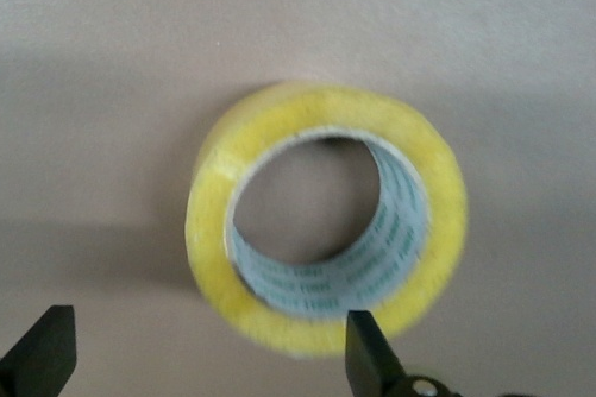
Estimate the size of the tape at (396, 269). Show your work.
True span ≈ 10.7 cm
Edge pixels: (189, 195), (461, 249)
Span in the image = √((461 − 189)² + (249 − 195)²) = 277 px
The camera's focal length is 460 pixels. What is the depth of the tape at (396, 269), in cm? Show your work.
Distance = focal length × true span / span in the image = 460 × 10.7 / 277 = 17.8 cm
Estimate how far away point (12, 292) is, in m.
0.198
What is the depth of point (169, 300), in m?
0.204
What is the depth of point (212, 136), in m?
0.187
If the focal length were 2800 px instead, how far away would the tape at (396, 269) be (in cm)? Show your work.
Distance = focal length × true span / span in the image = 2800 × 10.7 / 277 = 108.2 cm
